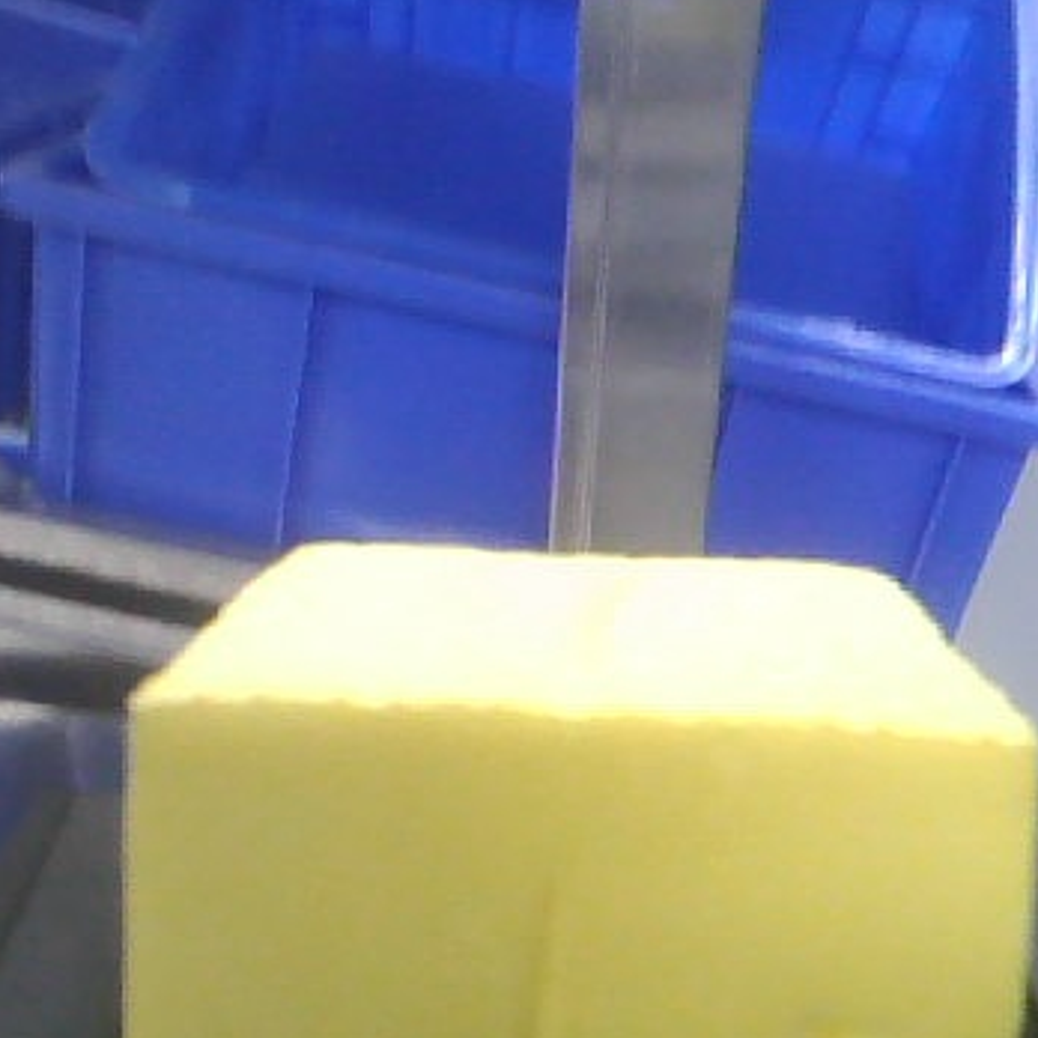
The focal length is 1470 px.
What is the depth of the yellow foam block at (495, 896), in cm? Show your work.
Real size: about 4.9 cm
Opposite edges: (129, 896), (1030, 896)
Apparent size = 1030 - 129 = 901 px
Distance = focal length * real size / apparent size = 1470 * 4.9 / 901 = 8.0 cm
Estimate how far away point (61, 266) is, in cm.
62.1
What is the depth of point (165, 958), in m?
0.080
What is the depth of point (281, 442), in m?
0.649
